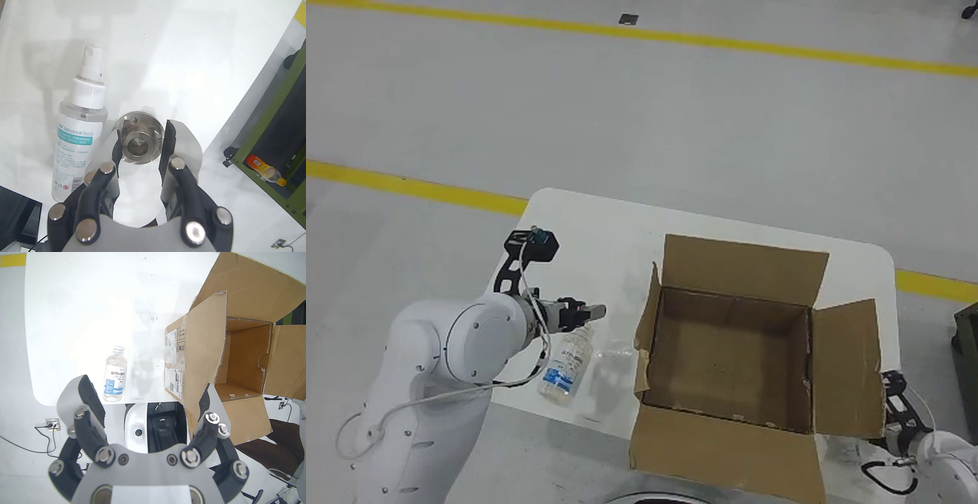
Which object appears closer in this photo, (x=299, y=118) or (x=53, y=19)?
(x=53, y=19)

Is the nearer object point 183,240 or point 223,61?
point 183,240

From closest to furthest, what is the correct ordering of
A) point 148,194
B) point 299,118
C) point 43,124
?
1. point 43,124
2. point 148,194
3. point 299,118

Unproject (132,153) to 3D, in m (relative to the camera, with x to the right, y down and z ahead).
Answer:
(-0.019, 0.024, 0.126)

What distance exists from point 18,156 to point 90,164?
0.127 m

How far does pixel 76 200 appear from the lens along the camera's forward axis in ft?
0.235

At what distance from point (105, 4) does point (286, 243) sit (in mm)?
2021

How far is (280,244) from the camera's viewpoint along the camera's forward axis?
117.9 centimetres

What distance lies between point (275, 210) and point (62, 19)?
1.538 meters

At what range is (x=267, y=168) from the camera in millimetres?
641

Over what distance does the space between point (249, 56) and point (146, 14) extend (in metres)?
0.098

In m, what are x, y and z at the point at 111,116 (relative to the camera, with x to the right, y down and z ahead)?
(-0.042, -0.009, 0.141)

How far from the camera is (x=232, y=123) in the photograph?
0.786 metres

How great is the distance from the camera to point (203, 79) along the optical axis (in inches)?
5.29

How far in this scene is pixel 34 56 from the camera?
121 millimetres

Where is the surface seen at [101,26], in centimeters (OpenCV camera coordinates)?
(-4.3, -8.3, 11.7)

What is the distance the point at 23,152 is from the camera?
0.147m

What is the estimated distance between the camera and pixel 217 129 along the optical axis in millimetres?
150

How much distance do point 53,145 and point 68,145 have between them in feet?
0.177

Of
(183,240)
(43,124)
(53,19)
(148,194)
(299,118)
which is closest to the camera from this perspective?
(183,240)

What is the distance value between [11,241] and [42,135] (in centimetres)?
64.8

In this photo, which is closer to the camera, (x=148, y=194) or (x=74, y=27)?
(x=74, y=27)

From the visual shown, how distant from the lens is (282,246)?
1189 mm
